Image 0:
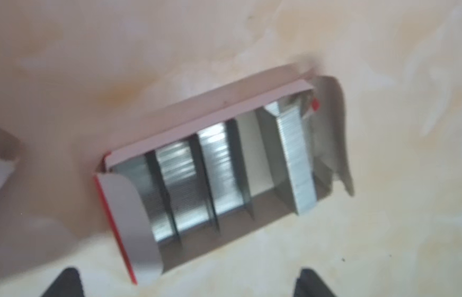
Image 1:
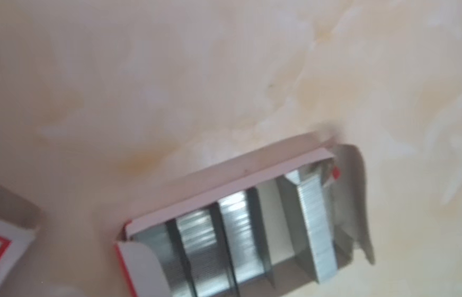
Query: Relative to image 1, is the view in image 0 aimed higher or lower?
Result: Lower.
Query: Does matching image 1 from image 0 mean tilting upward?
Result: Yes.
